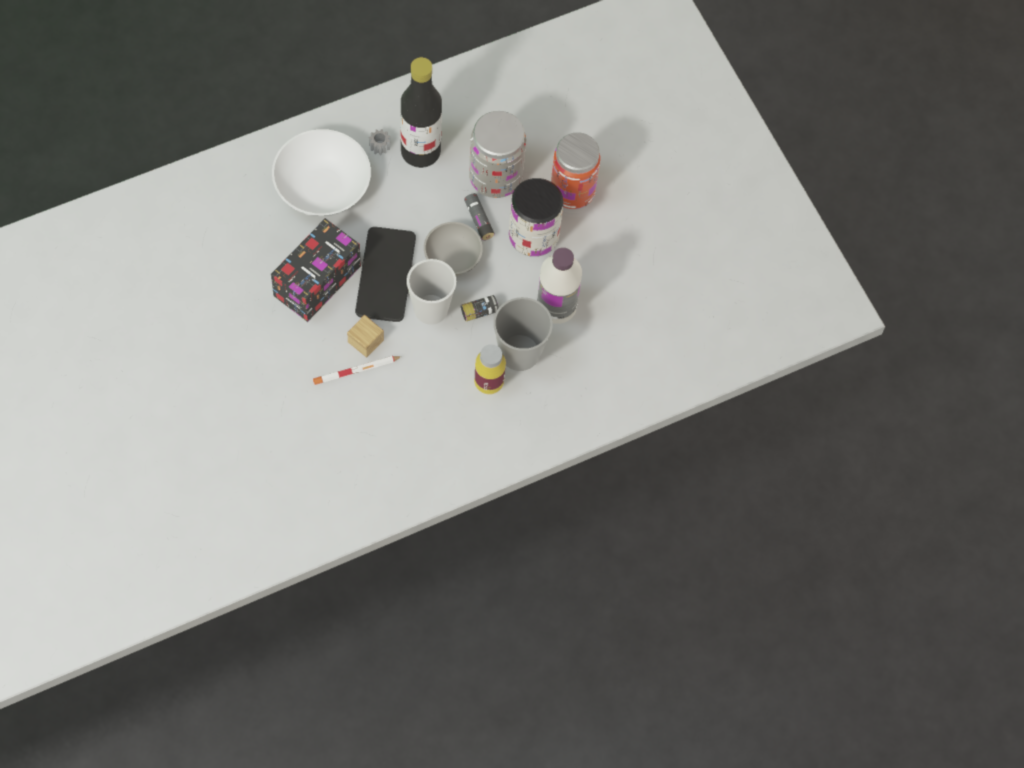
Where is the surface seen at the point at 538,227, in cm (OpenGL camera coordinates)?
(3.8, 22.2, -316.4)

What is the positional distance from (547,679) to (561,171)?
978 millimetres

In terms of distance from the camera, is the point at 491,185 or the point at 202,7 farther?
the point at 202,7

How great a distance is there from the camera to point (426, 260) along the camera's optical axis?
10.297 ft

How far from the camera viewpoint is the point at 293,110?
4.186 meters

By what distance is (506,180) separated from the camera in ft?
10.621

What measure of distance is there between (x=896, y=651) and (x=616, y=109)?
1.096 metres

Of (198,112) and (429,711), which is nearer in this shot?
(429,711)

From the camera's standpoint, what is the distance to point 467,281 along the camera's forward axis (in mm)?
3229

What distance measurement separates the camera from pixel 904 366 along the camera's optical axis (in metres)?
4.021

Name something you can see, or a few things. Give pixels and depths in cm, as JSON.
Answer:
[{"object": "can", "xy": [535, 217], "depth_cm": 315.2}, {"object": "cup", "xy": [431, 290], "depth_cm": 320.3}]

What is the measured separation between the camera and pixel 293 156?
10.748 feet

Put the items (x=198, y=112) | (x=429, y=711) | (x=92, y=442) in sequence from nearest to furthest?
(x=92, y=442)
(x=429, y=711)
(x=198, y=112)

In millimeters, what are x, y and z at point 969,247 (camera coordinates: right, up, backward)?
(848, 253, -4127)

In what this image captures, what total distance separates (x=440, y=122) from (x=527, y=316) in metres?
0.318

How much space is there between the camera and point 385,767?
3680mm

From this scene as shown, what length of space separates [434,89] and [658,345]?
19.12 inches

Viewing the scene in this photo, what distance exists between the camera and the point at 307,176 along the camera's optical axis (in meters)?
3.284
